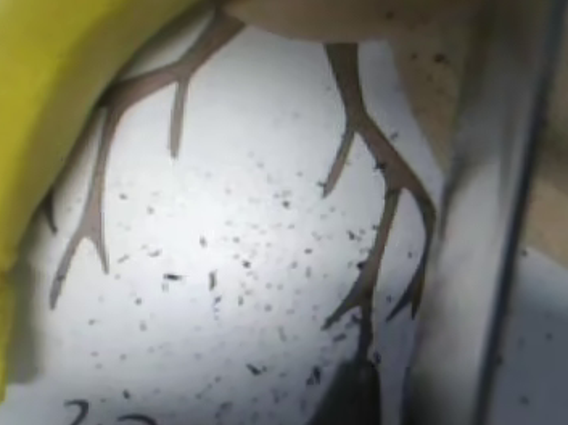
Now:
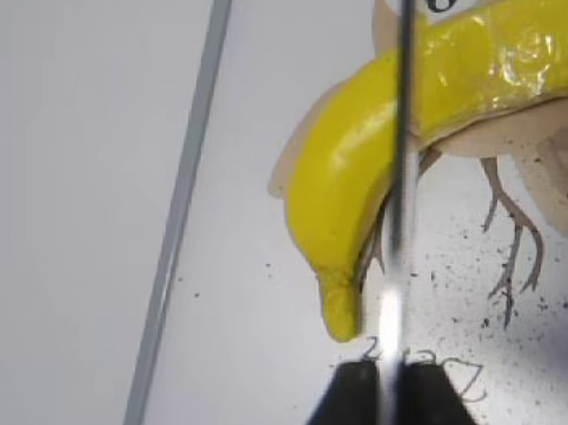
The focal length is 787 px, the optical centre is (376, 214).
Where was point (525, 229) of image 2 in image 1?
[405, 195]
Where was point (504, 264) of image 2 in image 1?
[360, 263]
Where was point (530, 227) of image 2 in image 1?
[415, 192]
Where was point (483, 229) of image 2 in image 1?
[322, 190]
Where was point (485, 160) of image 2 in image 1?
[334, 48]
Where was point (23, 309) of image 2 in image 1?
out of view
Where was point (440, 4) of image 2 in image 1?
out of view
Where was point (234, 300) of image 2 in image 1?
out of view
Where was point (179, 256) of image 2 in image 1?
out of view
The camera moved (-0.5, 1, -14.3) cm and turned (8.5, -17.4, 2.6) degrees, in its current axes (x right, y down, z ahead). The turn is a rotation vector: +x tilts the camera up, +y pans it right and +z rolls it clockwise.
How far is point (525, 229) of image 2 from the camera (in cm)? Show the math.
In image 1: (405, 195)
Lens distortion: small
Corrected for the turn = (405, 195) rotated by (-8.5, 17.4, -2.6) degrees = (658, 308)
Shift in x = 658 − 525 = 133 px
Pixels from centre = 658 − 376 = 282 px
Depth = (focal length × move right − pixels from centre × move ahead) / shift = (787 × (-0.5) − 282 × (-14.3)) / 133 = (-393.5 − (-4032.6)) / 133 = 3639.1 / 133 = 27.4 cm
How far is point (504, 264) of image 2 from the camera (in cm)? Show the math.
In image 1: (360, 263)
Lens distortion: small
Corrected for the turn = (360, 263) rotated by (-8.5, 17.4, -2.6) degrees = (613, 383)
Shift in y = 383 − 264 = 119 px
Pixels from centre = 383 − 214 = 169 px
Depth = (focal length × move down − pixels from centre × move ahead) / shift = (787 × 1 − 169 × (-14.3)) / 119 = (787 − (-2416.7)) / 119 = 3203.7 / 119 = 26.9 cm
